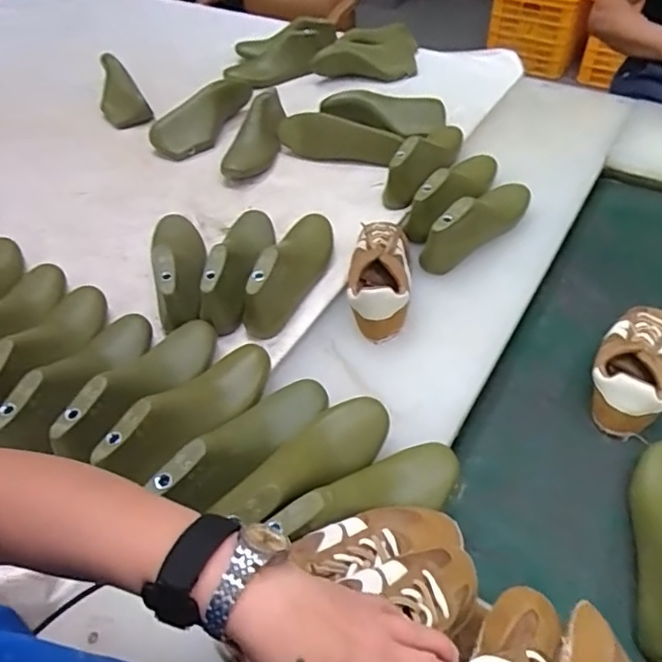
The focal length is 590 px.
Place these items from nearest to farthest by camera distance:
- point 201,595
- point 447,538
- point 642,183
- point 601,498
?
1. point 201,595
2. point 447,538
3. point 601,498
4. point 642,183

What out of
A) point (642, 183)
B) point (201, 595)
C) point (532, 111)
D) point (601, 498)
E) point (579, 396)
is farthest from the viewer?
point (532, 111)

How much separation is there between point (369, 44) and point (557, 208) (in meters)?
0.56

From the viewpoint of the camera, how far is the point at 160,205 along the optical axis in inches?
38.82

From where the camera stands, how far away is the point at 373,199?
0.99 meters

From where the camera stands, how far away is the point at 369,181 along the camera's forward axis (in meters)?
1.01

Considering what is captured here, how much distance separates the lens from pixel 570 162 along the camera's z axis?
1085mm

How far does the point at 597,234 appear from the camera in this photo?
97.3 cm

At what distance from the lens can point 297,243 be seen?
0.85 m

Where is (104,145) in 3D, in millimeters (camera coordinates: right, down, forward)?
(-455, -373, 1178)

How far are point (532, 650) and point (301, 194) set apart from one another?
78.3 cm

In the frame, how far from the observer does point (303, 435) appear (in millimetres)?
615

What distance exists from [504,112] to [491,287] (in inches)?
21.01

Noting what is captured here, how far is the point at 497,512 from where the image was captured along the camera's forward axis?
657mm

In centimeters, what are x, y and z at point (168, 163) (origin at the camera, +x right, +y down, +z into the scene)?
(-30.1, -30.9, 108.3)

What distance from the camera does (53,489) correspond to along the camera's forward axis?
33.9 cm

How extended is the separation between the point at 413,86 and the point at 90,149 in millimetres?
707

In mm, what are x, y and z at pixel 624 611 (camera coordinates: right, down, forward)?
(287, 274, 573)

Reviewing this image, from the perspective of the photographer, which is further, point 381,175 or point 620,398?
point 381,175

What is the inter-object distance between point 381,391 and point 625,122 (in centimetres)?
84.8

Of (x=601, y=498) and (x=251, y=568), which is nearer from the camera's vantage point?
(x=251, y=568)

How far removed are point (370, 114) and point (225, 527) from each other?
93.2 cm

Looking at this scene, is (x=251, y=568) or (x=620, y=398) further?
(x=620, y=398)
